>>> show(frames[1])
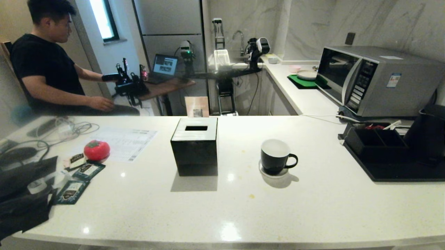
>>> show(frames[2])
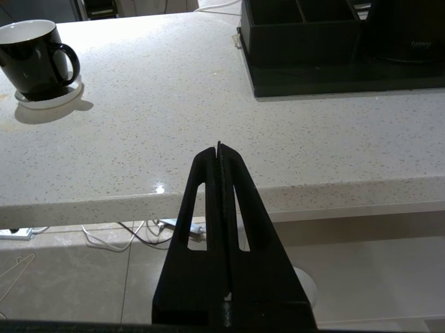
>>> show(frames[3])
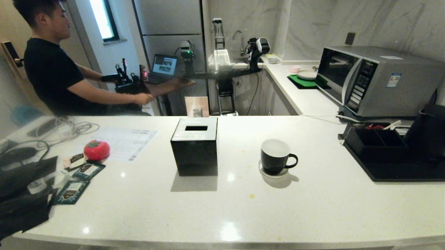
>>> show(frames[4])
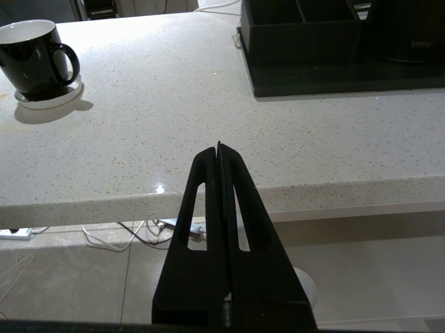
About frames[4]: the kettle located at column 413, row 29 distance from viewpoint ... 432 mm.
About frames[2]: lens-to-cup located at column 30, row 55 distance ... 380 mm.
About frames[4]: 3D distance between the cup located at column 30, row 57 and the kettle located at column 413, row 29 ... 537 mm.
